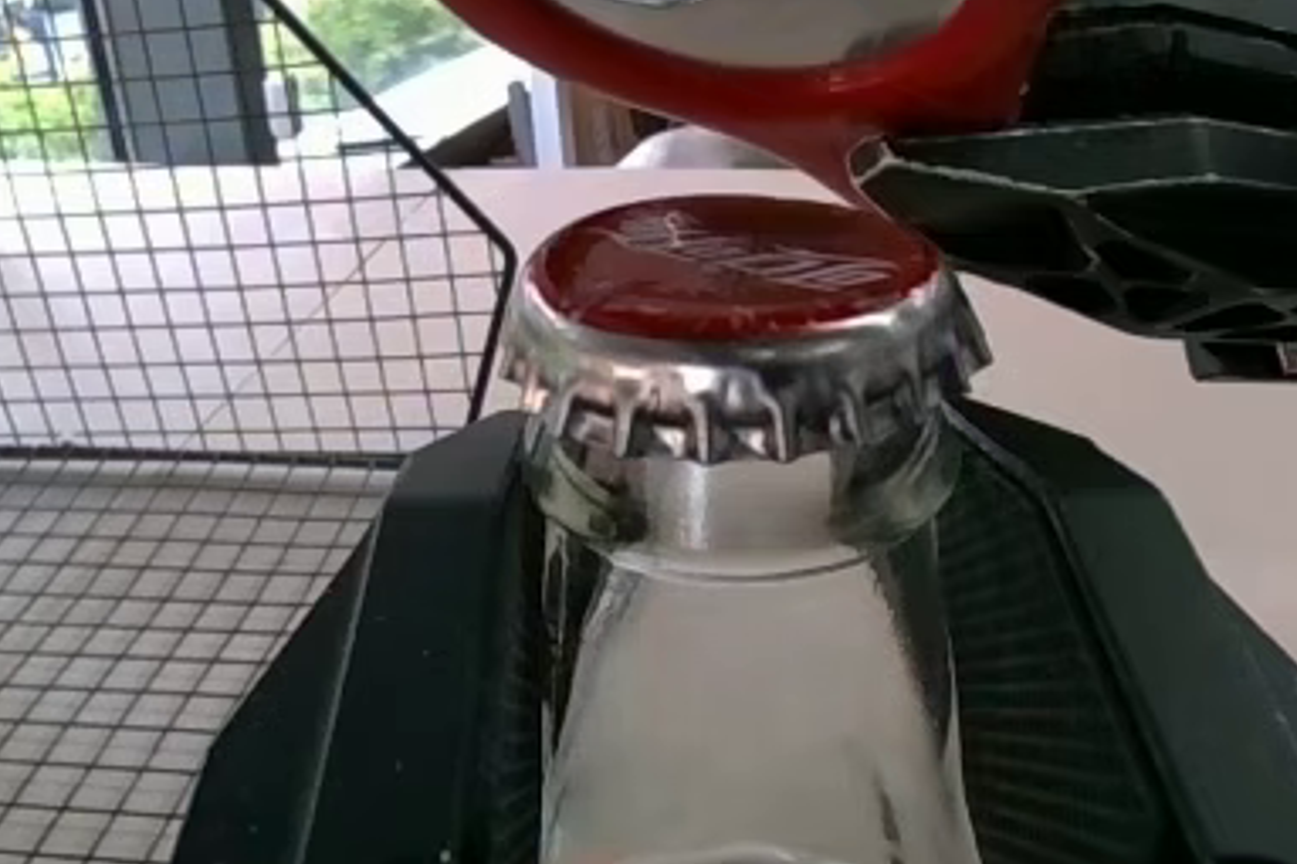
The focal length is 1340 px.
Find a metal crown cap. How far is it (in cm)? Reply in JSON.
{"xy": [706, 326], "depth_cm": 7.7}
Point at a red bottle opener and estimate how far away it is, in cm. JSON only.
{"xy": [804, 55], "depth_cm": 10.3}
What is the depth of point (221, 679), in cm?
30.3
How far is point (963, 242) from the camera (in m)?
0.116
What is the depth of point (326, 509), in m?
0.361
